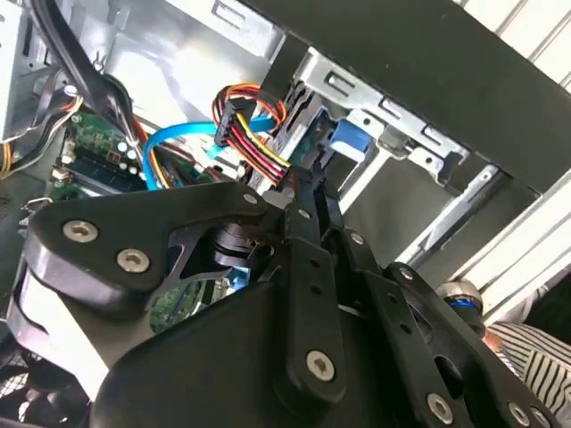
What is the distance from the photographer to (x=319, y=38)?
0.122 m

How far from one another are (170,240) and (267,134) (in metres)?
0.156

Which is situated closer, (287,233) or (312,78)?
(287,233)

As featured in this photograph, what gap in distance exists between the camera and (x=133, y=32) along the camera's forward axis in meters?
0.277

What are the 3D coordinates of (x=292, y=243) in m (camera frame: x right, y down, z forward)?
(0.002, 0.008, 0.095)

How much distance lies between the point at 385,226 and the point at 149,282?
20.7cm

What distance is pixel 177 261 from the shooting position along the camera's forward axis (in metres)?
0.093

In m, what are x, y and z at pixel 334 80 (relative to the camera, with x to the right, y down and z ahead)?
(0.019, -0.050, 0.134)

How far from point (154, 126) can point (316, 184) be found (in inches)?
8.74

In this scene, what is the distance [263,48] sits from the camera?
12.8 centimetres

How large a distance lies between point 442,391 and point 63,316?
0.245 feet

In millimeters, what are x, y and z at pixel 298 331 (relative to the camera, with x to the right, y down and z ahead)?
(3, 23, 68)

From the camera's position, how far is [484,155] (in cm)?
14.5

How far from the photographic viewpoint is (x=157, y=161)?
0.863 feet

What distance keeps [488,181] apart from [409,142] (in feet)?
0.127

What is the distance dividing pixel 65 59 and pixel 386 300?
0.186m

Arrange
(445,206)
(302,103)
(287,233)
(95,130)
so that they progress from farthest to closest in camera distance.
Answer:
(95,130), (302,103), (445,206), (287,233)

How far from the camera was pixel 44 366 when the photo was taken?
33.3 centimetres

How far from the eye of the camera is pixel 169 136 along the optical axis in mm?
191

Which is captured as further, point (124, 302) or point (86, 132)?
point (86, 132)

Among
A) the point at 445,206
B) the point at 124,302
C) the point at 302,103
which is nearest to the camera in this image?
the point at 124,302

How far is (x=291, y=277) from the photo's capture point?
8.2 centimetres

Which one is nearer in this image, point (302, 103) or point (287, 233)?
point (287, 233)
